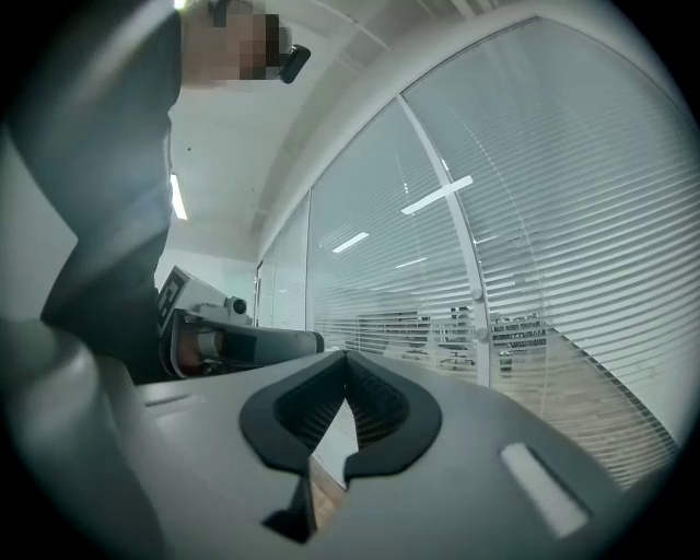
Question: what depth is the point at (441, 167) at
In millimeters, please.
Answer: 395 millimeters

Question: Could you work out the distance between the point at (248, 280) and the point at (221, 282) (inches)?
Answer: 20.6 inches

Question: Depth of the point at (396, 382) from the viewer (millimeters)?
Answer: 66 millimeters

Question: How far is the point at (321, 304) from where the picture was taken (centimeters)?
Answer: 89.8 centimeters

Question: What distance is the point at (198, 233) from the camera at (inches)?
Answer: 95.6 inches

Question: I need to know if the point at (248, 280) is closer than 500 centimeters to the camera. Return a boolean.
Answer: true

